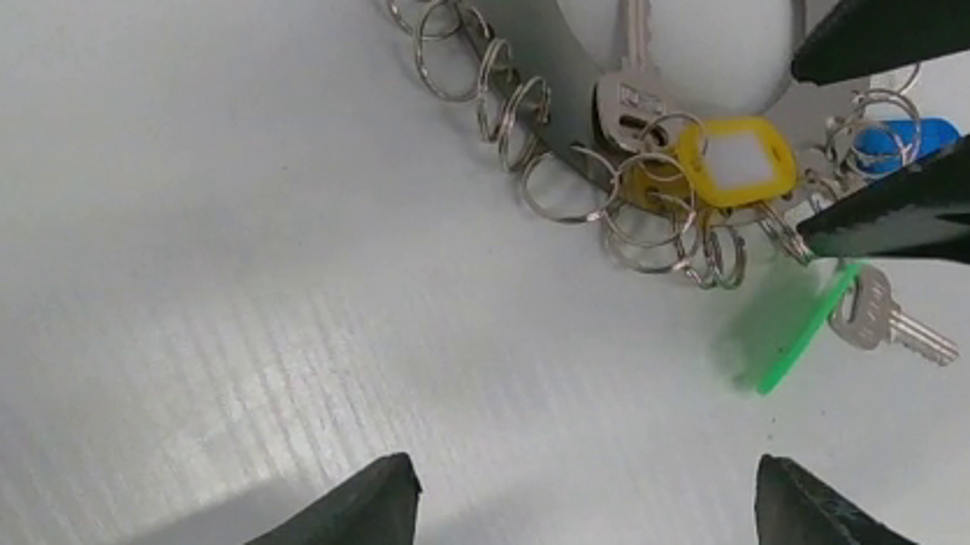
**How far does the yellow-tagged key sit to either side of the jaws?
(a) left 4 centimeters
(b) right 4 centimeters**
b

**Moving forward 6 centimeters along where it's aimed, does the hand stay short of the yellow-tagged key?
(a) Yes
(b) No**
a

